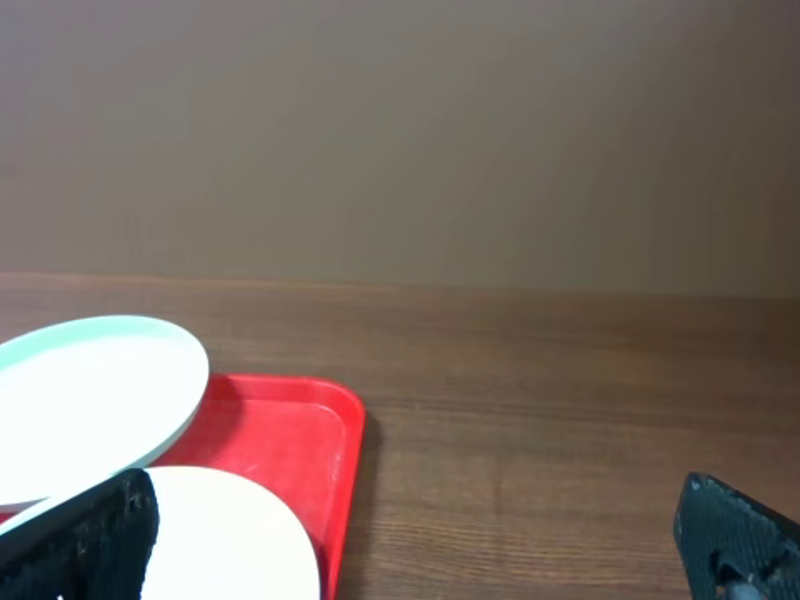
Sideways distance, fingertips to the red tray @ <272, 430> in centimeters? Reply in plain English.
The horizontal offset in the image from the tool tip to the red tray @ <272, 430> is 10.4 cm to the left.
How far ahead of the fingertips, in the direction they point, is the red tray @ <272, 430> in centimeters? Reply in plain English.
The approach-axis offset between the TCP and the red tray @ <272, 430> is 23.7 cm.
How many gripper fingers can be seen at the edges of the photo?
Two gripper fingers.
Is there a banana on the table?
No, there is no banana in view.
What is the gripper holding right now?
Nothing; it is open and empty.
